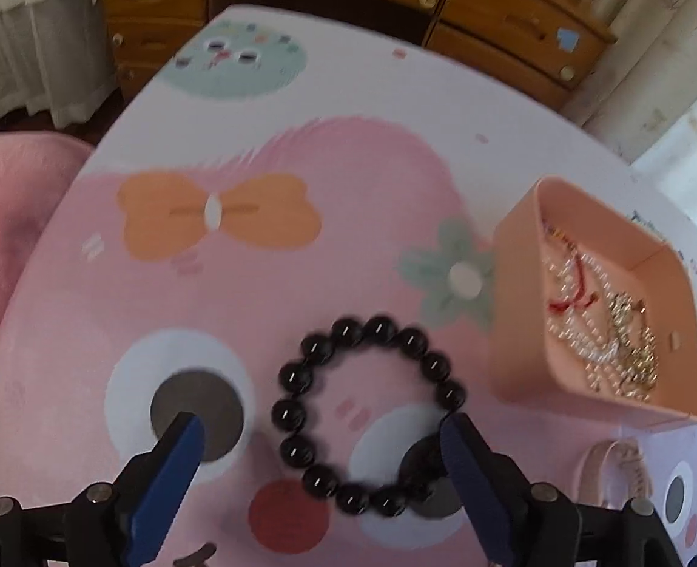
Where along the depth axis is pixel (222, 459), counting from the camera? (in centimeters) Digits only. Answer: 13.9
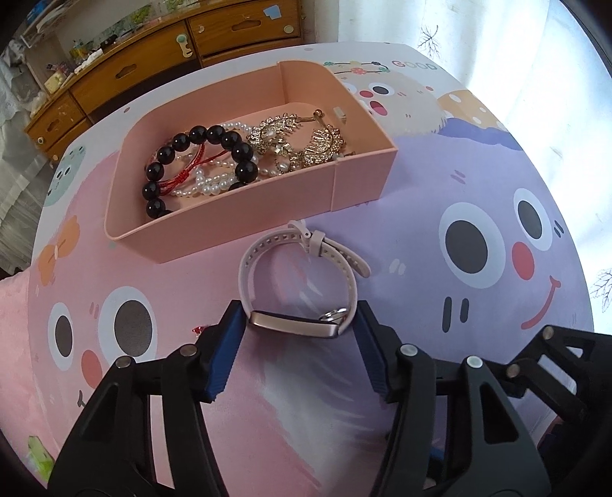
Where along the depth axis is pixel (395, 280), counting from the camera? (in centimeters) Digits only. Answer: 13.6
